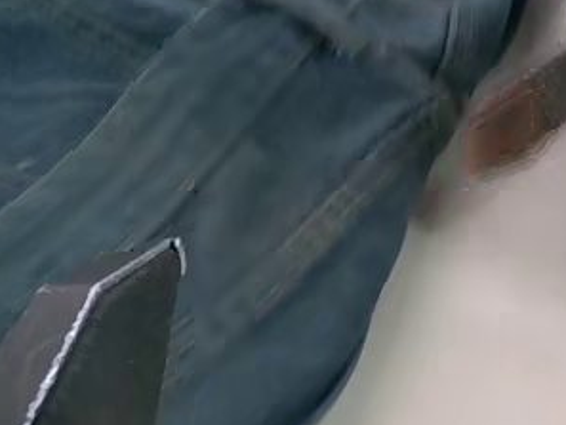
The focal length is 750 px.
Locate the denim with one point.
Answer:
(111, 107)

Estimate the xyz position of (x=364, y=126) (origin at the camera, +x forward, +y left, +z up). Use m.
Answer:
(0.272, -0.030, 0.031)

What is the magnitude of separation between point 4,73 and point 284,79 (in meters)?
0.11

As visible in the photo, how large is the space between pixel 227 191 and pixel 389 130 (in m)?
0.06

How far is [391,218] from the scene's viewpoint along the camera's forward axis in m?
0.25

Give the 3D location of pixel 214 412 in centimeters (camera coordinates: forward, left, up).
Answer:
(19.2, 1.7, -5.0)

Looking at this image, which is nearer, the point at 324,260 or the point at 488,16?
the point at 324,260

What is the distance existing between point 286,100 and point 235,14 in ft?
0.13

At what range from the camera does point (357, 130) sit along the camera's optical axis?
27.0 cm

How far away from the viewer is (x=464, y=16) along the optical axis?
333 mm

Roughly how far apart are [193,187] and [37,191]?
47 mm

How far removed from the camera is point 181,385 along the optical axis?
19.7 cm

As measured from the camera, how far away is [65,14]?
334 mm

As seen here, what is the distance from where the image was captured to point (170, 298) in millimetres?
99

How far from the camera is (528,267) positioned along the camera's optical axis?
259mm

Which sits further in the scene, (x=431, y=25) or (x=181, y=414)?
(x=431, y=25)

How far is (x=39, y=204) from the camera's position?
0.23 metres
